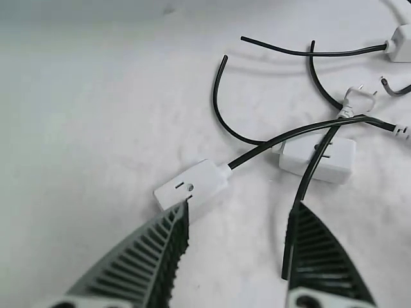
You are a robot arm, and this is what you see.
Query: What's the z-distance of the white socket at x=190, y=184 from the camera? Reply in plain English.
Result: 18.2 cm.
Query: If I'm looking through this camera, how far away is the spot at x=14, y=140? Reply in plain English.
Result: Looks like 23.0 cm.
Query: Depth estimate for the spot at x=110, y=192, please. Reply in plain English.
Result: It's 20.3 cm away.
